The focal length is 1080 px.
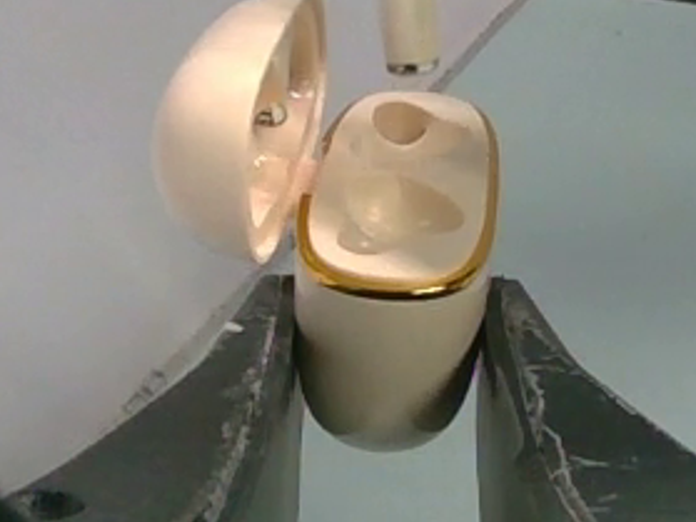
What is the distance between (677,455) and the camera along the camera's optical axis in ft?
0.286

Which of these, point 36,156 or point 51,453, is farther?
point 51,453

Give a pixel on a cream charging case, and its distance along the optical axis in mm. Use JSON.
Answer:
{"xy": [402, 206], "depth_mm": 128}

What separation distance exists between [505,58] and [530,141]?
11.0 centimetres

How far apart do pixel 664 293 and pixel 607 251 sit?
0.049 meters

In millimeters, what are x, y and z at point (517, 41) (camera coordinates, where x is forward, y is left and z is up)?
(792, -128, 165)

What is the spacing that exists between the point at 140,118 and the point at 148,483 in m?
0.573

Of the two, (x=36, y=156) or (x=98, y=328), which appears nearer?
(x=36, y=156)

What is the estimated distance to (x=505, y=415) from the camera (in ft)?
0.339

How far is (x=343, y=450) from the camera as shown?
0.563m

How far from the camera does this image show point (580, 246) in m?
0.603

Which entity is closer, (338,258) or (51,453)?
(338,258)

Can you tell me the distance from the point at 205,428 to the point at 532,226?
1.820ft

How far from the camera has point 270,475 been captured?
0.092 meters

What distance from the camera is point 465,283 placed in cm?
11.9

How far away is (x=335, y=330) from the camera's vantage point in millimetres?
121

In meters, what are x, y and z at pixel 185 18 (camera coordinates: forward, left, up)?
(0.642, 0.097, 0.146)

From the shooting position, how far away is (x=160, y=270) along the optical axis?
2.195ft
